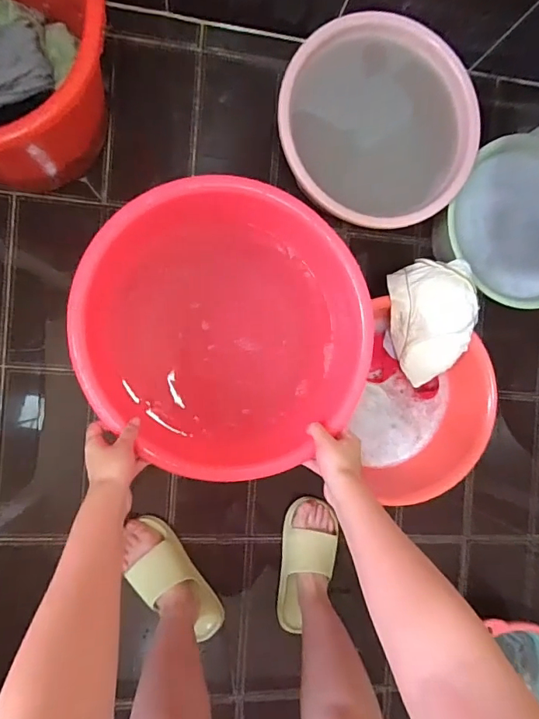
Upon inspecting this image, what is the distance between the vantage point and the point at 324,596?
2.624 ft

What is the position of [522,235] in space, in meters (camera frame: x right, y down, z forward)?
(0.466, -0.229, 0.855)

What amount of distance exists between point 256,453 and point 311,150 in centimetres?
53.6

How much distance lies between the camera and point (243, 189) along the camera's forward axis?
0.574 metres

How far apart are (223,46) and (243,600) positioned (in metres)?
1.041

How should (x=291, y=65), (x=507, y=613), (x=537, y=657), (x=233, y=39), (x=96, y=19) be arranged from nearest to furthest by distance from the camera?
(x=96, y=19)
(x=291, y=65)
(x=233, y=39)
(x=537, y=657)
(x=507, y=613)

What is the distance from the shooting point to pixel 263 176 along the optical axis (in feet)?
2.960

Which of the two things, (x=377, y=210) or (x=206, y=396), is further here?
(x=377, y=210)

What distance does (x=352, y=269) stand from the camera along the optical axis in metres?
0.585

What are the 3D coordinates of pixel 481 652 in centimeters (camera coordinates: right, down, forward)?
(13.5, 18.7, 29.5)

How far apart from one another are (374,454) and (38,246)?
1003 mm

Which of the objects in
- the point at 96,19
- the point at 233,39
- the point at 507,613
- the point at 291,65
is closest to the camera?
the point at 96,19

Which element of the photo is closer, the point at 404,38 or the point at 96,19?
the point at 96,19

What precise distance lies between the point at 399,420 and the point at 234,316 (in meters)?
0.442

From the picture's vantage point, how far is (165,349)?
0.622m

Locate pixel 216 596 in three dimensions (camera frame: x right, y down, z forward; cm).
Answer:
(-10.0, 44.6, 87.1)

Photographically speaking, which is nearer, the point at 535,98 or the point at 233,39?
the point at 233,39

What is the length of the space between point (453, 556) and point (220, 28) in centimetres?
112.4

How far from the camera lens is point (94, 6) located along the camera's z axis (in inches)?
21.96

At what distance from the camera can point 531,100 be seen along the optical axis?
3.253 ft

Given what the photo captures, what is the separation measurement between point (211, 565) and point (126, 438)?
49.1cm

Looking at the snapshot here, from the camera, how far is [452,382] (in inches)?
35.33

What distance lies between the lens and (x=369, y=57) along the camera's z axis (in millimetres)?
776
